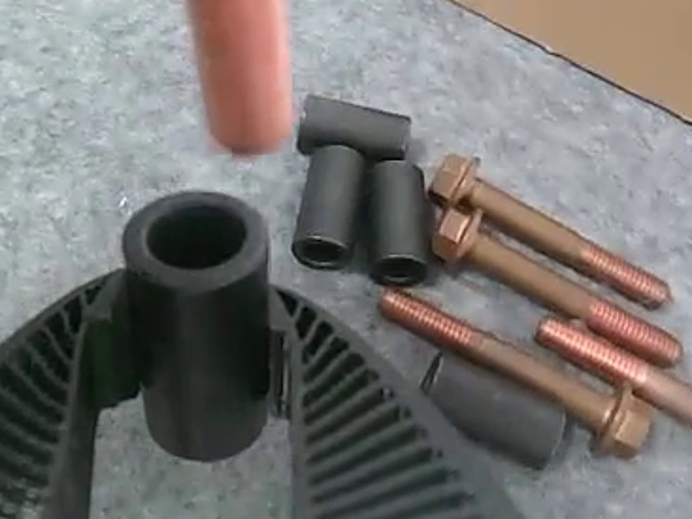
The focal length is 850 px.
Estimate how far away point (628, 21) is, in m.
0.29
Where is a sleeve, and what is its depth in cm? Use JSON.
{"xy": [193, 363], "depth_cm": 11.8}
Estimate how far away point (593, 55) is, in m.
0.30
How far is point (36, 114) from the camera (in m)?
0.28
